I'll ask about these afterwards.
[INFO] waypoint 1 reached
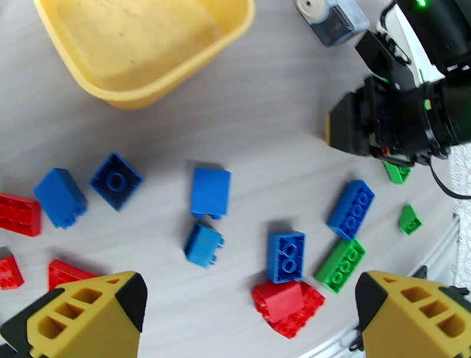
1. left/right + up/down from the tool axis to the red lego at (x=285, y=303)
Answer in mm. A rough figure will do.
right: 39, then down: 123
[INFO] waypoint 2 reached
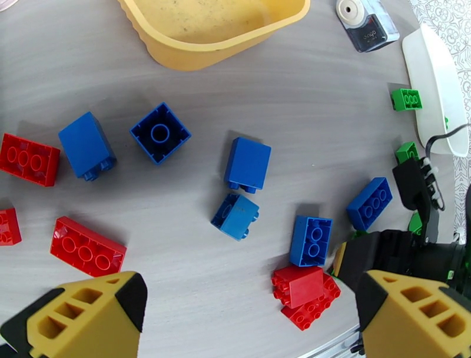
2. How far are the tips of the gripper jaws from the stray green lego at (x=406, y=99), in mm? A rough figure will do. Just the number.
361
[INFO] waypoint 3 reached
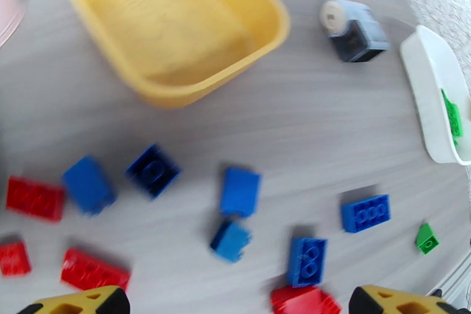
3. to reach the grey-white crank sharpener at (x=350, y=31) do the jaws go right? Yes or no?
yes
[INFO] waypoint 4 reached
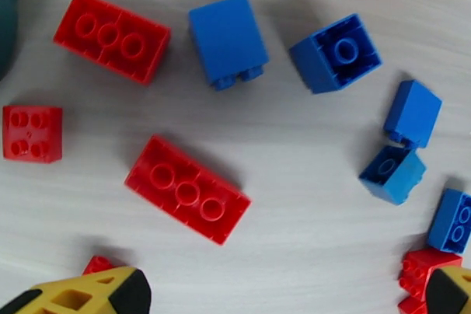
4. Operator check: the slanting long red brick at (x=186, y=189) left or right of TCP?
left
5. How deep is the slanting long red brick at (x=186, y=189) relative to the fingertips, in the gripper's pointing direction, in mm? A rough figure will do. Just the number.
79
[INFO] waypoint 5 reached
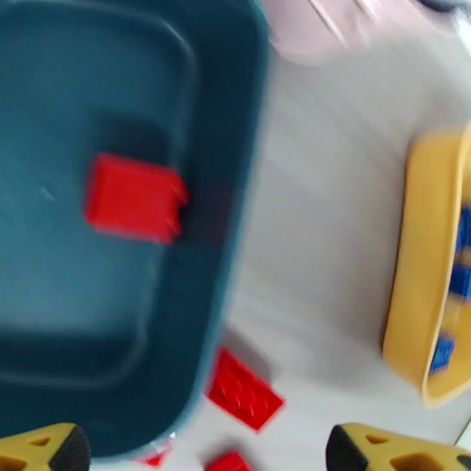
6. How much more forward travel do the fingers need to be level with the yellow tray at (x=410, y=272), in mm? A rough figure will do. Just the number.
181
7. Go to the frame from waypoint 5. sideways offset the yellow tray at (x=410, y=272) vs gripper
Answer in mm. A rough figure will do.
right: 172
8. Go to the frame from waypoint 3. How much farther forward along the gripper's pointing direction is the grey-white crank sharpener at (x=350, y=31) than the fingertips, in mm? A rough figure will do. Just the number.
259
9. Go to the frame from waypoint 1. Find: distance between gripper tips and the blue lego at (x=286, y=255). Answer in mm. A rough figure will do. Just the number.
143
